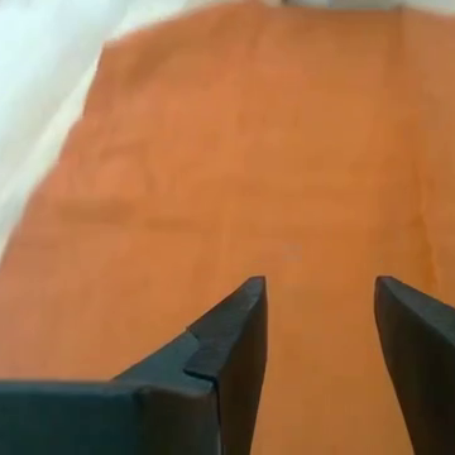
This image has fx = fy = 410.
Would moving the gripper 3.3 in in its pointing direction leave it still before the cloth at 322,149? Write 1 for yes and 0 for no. 1
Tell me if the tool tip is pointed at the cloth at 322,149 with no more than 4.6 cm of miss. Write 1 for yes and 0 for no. 1
